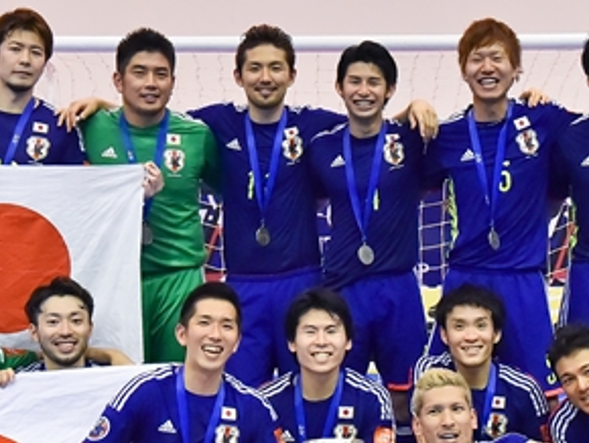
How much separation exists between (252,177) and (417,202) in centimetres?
78

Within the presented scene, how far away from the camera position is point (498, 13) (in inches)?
495

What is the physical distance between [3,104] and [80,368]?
5.03ft

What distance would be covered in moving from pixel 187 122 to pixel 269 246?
72 cm

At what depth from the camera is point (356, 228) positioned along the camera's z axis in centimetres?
544

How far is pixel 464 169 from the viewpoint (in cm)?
541

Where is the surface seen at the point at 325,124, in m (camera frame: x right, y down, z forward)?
(0.15, -0.45, 5.65)

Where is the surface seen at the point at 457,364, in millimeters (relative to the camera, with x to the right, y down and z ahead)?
(671, 587, 4813)

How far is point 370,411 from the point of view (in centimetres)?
470

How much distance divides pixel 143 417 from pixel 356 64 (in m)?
1.89

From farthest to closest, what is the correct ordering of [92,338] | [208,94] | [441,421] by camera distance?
[208,94] → [92,338] → [441,421]

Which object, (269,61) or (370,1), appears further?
(370,1)

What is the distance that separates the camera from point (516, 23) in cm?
1257

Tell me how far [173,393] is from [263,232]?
3.94 ft

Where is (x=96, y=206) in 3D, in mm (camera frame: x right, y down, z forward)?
(-902, -66, 5523)

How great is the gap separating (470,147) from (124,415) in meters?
2.04

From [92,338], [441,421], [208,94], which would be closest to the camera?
[441,421]

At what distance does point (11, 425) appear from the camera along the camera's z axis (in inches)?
186

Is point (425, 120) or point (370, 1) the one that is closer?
point (425, 120)

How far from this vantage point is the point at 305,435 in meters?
4.72

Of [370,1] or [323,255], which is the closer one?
[323,255]

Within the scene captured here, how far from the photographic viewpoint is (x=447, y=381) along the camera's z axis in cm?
435

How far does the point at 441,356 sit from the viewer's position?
16.4ft
